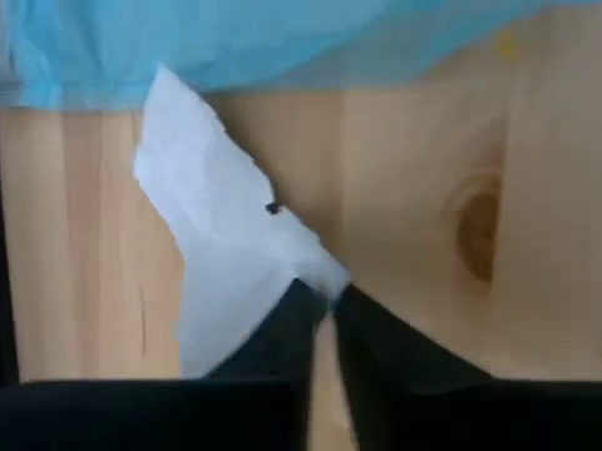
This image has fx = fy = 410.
far object the point at (299, 68) vs the point at (85, 249): The point at (85, 249).
nearer to lens (the point at (417, 49) / the white paper scrap near (217, 238)): The point at (417, 49).
measured depth of the point at (65, 259): 19 centimetres.
farthest of the point at (556, 301) and the point at (55, 315): The point at (55, 315).
